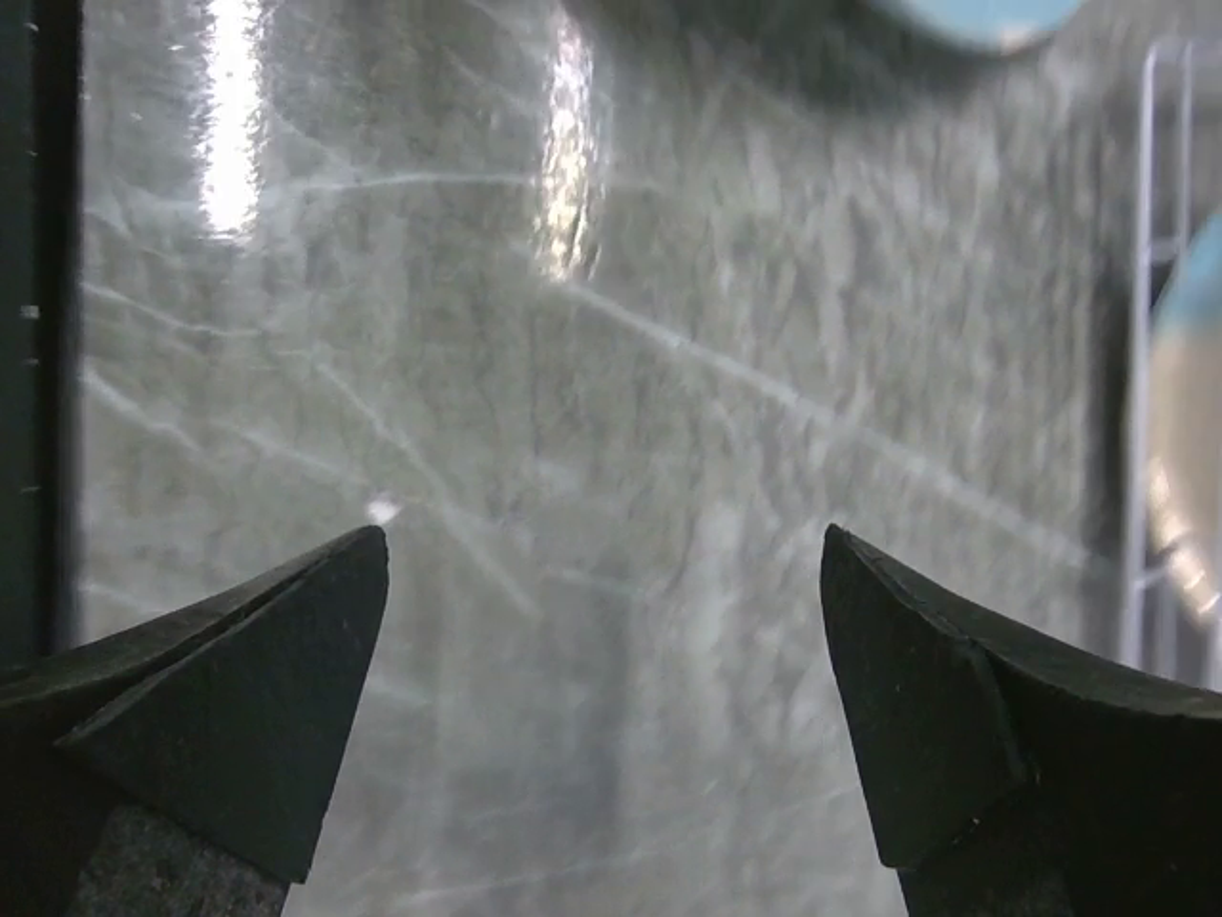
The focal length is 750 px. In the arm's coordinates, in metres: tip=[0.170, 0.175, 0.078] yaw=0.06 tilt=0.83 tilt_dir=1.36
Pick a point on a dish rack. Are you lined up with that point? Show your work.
Dish rack: pixel (1180, 75)
Spot straight below the gripper: (540, 499)
Gap right in the picture ≈ 0.234 m
Gap up in the picture ≈ 0.145 m
Picture right, in the arm's axes = (cos(yaw), sin(yaw)) = (cos(0.06), sin(0.06)) = (0.998, 0.060)
Picture up, in the arm's axes = (-sin(yaw), cos(yaw)) = (-0.060, 0.998)
Move = gap right × picture right + gap up × picture up = 0.234 × (0.998, 0.060) + 0.145 × (-0.060, 0.998) = (0.225, 0.159) m
New position = tip + move = (0.170, 0.175) + (0.225, 0.159) = (0.395, 0.334) m
Length of the move = √(0.225² + 0.159²) = 0.276 m
Lined up (within 0.02 m)? 0.276 ≥ 0.02, so no
